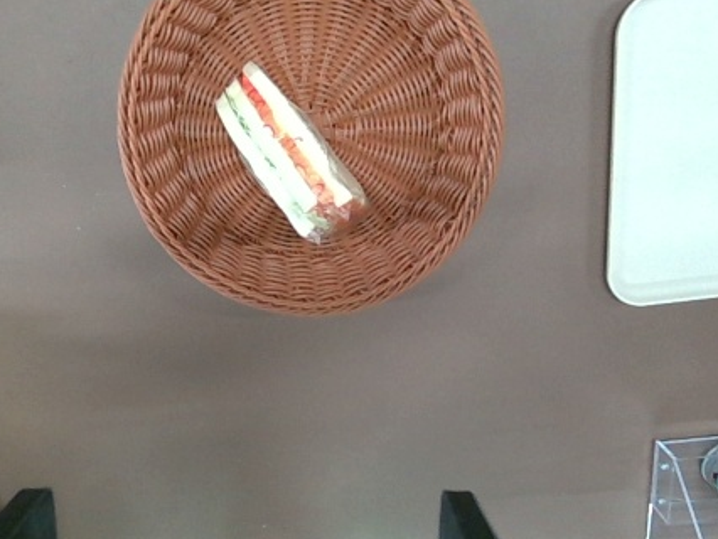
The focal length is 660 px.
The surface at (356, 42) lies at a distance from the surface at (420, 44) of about 5.0 cm.
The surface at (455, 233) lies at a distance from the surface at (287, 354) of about 19.9 cm.
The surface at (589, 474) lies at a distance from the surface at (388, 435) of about 21.0 cm.
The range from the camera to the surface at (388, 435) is 64.5 cm.
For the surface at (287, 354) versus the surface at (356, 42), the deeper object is the surface at (287, 354).
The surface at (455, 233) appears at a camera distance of 52.4 cm.
